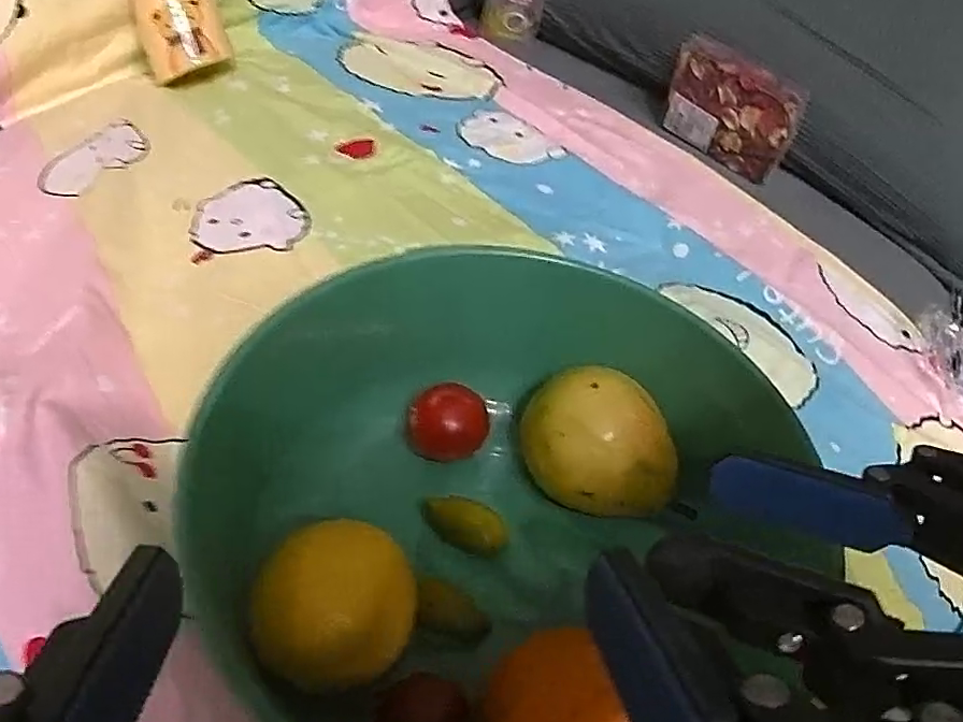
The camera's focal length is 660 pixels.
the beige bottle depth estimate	447mm
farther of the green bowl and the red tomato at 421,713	the green bowl
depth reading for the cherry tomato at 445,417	261mm
